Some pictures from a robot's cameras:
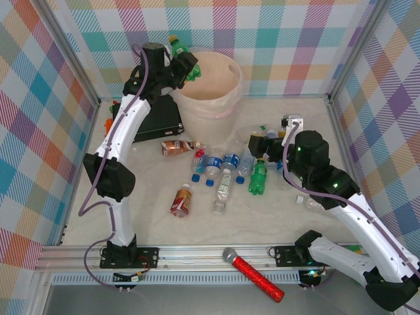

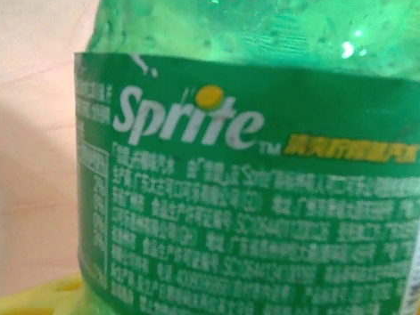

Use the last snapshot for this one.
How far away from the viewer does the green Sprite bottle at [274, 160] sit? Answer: 50mm
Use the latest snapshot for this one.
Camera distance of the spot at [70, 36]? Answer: 236mm
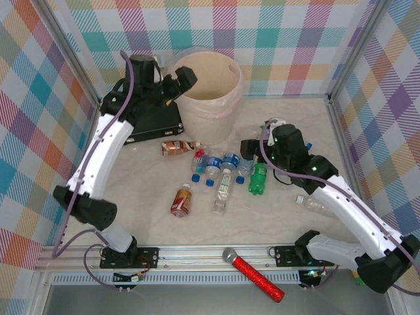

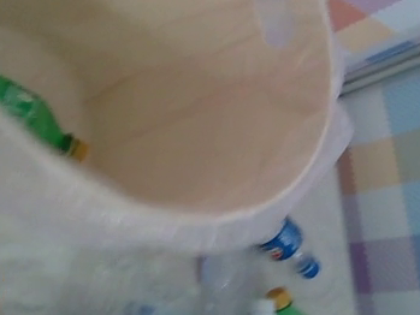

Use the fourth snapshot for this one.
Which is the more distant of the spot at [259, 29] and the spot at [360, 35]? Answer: The spot at [360, 35]
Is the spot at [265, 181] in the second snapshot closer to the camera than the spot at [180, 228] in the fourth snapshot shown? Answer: Yes
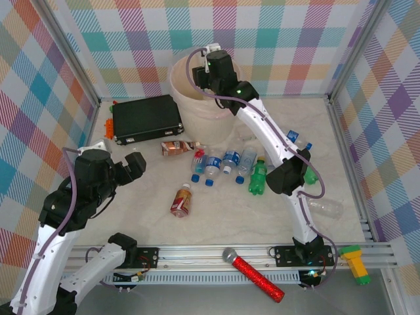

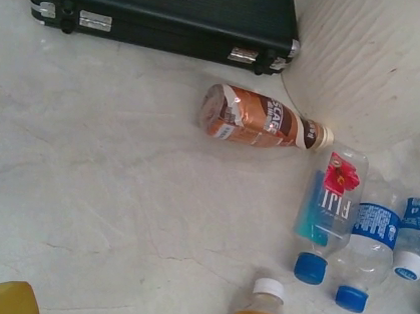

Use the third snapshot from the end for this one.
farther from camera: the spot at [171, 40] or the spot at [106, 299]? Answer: The spot at [106, 299]
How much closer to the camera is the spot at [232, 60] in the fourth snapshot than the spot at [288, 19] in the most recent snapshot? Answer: 96mm
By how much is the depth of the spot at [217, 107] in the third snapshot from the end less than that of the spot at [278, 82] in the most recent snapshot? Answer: 132mm
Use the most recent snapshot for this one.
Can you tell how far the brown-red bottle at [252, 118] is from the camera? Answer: 413mm
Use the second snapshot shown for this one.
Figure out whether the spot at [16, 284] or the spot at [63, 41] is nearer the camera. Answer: The spot at [63, 41]
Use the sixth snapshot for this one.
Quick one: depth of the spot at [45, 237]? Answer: 361mm
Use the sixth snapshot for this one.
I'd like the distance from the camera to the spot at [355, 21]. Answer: 380mm
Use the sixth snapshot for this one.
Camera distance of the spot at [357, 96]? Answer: 423mm
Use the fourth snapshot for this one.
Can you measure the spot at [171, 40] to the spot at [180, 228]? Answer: 259mm
